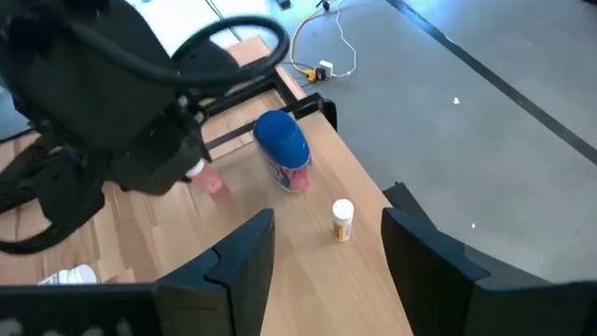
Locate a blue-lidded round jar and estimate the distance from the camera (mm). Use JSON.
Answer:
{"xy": [282, 150], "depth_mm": 282}

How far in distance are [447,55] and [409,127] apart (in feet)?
2.01

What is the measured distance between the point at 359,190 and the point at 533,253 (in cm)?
127.7

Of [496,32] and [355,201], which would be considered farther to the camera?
[496,32]

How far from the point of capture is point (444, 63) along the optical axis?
1790mm

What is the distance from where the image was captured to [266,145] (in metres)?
0.28

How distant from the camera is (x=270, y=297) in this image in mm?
297

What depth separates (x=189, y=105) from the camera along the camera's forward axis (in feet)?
0.70

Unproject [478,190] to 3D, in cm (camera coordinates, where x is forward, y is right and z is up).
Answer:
(137.6, 80.0, -10.7)

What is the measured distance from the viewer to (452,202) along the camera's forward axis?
136.1 centimetres

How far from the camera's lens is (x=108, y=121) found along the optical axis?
0.17 meters

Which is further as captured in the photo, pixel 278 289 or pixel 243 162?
pixel 243 162

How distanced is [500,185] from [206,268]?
1.61 meters

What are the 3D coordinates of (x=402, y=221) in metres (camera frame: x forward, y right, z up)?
(0.091, 0.030, -0.016)

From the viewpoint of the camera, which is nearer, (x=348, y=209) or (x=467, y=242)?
(x=348, y=209)

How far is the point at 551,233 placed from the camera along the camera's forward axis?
1250 millimetres

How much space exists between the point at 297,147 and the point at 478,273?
0.23 meters

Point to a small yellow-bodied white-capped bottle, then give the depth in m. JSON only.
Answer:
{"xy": [342, 221], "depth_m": 0.265}

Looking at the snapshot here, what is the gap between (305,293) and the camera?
296mm
